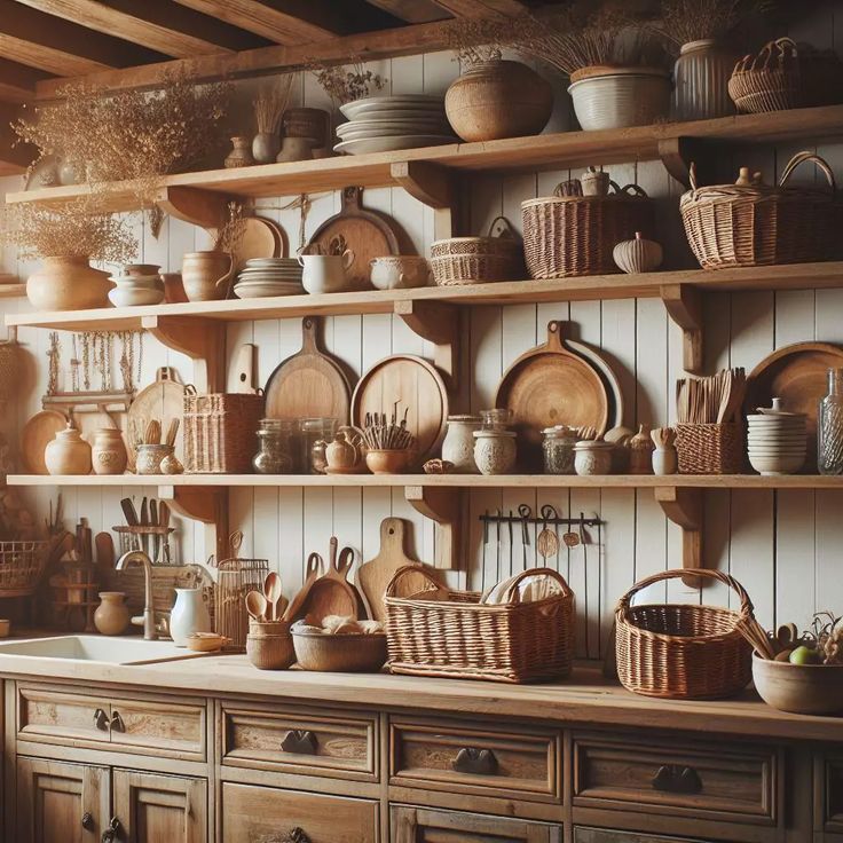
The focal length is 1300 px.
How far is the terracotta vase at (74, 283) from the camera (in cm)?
421.1
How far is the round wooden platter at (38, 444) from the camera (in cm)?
452.7
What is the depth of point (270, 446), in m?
3.883
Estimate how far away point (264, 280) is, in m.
3.850
